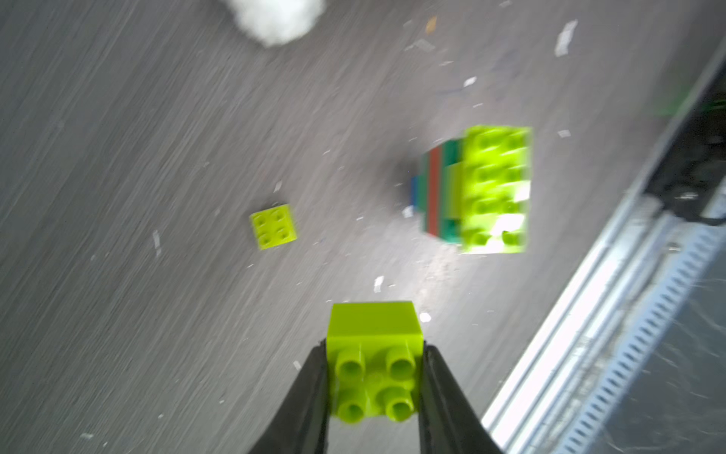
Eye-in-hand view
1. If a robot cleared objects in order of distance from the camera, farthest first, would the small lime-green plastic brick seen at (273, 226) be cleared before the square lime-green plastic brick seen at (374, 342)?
Yes
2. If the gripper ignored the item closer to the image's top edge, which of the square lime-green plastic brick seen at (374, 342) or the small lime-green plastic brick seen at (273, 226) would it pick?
The square lime-green plastic brick
